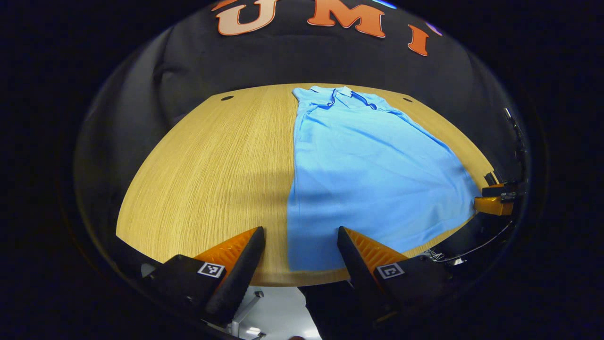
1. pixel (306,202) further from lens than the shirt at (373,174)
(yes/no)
no
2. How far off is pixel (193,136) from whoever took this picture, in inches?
Pixel (193,136) is at a depth of 11.9 inches.
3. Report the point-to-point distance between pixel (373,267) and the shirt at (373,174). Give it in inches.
The 3D distance between pixel (373,267) and the shirt at (373,174) comes to 6.3 inches.
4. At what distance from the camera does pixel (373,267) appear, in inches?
Relative to the camera, pixel (373,267) sits at a depth of 2.8 inches.
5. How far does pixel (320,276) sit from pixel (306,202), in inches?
Pixel (320,276) lies at a distance from pixel (306,202) of about 3.9 inches.
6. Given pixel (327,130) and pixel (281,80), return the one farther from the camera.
Between pixel (281,80) and pixel (327,130), the one that lies farther from the camera is pixel (281,80).
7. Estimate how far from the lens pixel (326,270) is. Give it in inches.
The depth of pixel (326,270) is 4.8 inches.
